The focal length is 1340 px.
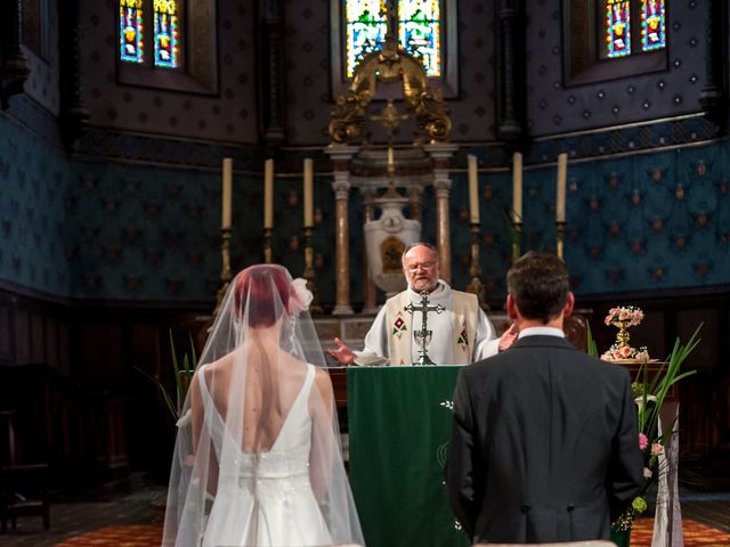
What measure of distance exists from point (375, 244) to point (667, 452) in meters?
5.89

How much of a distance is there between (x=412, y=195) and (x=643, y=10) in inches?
164

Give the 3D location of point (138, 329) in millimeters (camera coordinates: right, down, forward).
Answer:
(-2437, 608, 14461)

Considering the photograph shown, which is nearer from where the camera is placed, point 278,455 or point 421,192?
point 278,455

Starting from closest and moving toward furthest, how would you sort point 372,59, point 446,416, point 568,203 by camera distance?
point 446,416
point 372,59
point 568,203

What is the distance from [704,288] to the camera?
46.1 ft

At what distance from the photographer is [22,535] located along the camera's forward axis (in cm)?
978

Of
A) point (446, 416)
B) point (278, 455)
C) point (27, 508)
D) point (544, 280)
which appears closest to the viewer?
point (544, 280)

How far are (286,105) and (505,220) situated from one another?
2.91 m

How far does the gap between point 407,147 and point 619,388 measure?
32.1ft

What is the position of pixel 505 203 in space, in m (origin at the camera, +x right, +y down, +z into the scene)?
(1.61, -0.80, 15.38)

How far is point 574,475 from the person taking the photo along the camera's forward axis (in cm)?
379

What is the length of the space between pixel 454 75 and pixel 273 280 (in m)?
11.7

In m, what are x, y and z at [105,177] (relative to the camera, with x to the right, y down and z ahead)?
(-2.80, -1.04, 14.48)

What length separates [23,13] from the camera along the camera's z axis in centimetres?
1347

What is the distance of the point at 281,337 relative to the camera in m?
4.71

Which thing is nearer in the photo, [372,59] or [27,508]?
[27,508]

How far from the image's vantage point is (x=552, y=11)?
15539 mm

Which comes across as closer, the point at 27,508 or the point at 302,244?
the point at 27,508

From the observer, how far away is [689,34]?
14555 mm

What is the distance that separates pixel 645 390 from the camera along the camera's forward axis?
20.1 feet

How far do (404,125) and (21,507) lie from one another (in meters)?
7.34

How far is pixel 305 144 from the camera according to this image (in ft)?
51.5
